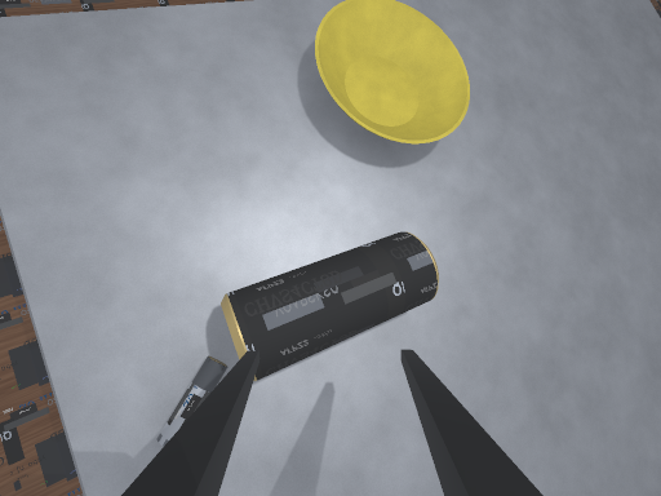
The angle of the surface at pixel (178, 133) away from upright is 90 deg.
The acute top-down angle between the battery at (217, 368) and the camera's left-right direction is 62 deg.
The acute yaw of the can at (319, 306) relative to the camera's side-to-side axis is 22 deg.
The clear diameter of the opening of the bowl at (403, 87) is 13.2 centimetres.
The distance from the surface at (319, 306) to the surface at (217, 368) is 7.4 centimetres.
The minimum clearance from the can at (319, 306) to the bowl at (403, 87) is 6.9 centimetres.
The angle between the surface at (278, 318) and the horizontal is 5 deg.
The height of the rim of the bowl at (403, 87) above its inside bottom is 2.8 centimetres.
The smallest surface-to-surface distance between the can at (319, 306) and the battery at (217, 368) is 0.8 centimetres.
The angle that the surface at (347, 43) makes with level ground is 39 deg.
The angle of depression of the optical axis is 69 deg.
